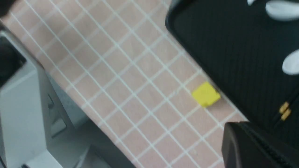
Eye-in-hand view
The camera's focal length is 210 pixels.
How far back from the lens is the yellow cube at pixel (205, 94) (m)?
I'd say 0.351 m.
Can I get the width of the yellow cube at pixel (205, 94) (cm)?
Best guess: 3.6 cm.
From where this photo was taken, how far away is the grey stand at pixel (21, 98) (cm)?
45.4 cm.
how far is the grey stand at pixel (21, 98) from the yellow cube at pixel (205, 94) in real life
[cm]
Around 38.3 cm.
